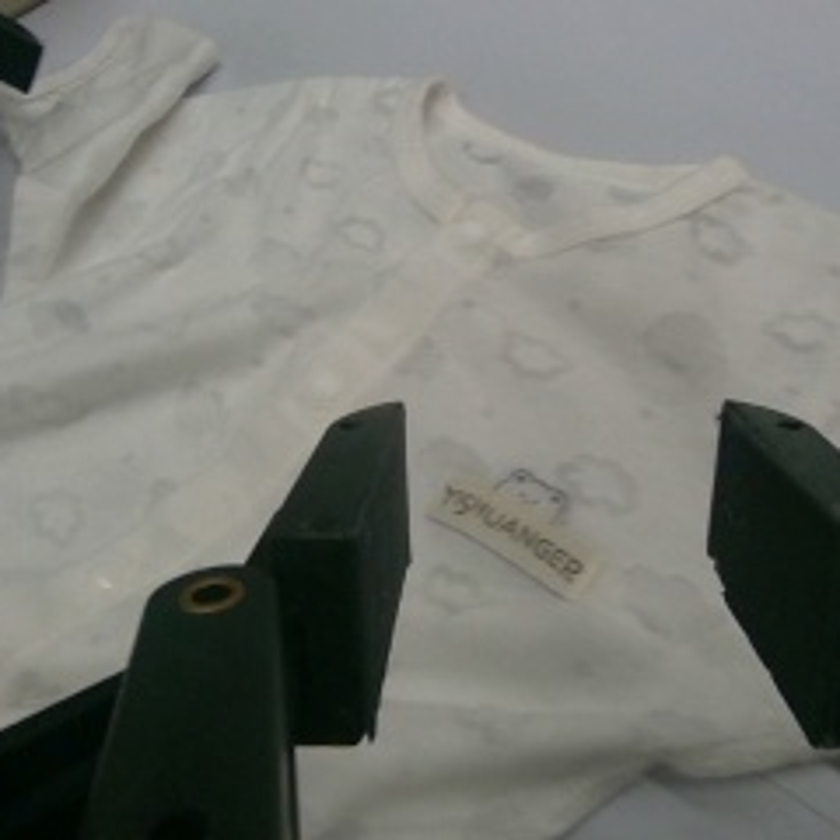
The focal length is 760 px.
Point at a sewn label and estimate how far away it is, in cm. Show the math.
Location: (495, 516)
Edges: (447, 483), (597, 573)
Size in the image = √((597 - 447)² + (573 - 483)²) = 175 px
Real size ≈ 4.1 cm
Depth = focal length · real size / size in the image = 760 · 4.1 / 175 = 17.8 cm
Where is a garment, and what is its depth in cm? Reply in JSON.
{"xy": [306, 253], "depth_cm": 23.8}
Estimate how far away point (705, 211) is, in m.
0.220
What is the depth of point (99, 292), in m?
0.244
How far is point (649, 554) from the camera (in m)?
0.162
